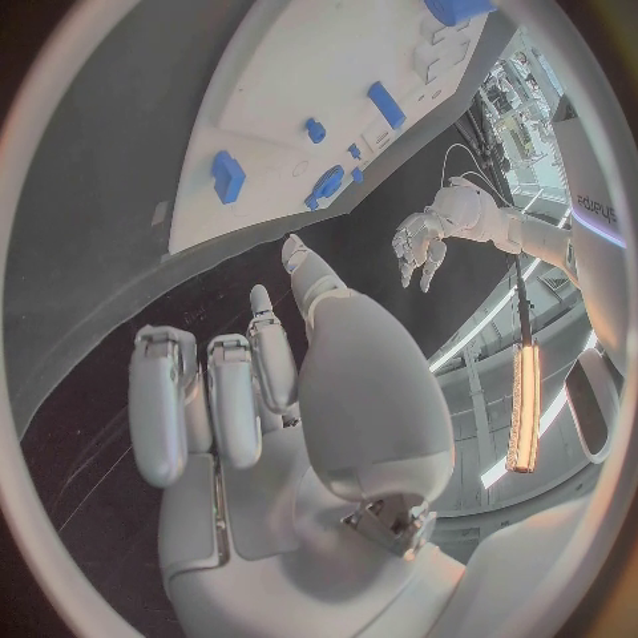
Say the depth of the surface at [460, 302]. Answer in a sentence. Answer: The surface at [460, 302] has a depth from the camera of 113 centimetres.
Distance from camera: which is greater, the surface at [471, 306] or the surface at [208, 235]? Answer in a sentence. Answer: Between the surface at [471, 306] and the surface at [208, 235], the more distant from the lens is the surface at [471, 306].
Between the surface at [471, 306] and the surface at [168, 215], how far is it? Answer in a sentence. Answer: The real-world distance between the surface at [168, 215] and the surface at [471, 306] is approximately 174 centimetres.
How much farther than the surface at [188, 250] is the surface at [380, 269] from the camera? Answer in a sentence. Answer: The distance from the camera to the surface at [380, 269] minus the distance to the surface at [188, 250] comes out to 96 centimetres.
Depth of the surface at [168, 215] from the viewer? Answer in a sentence. Answer: The camera is separated from the surface at [168, 215] by 11 centimetres.
camera to the surface at [410, 324] distance pls
Answer in a sentence. Answer: Relative to the camera, the surface at [410, 324] sits at a depth of 125 centimetres.
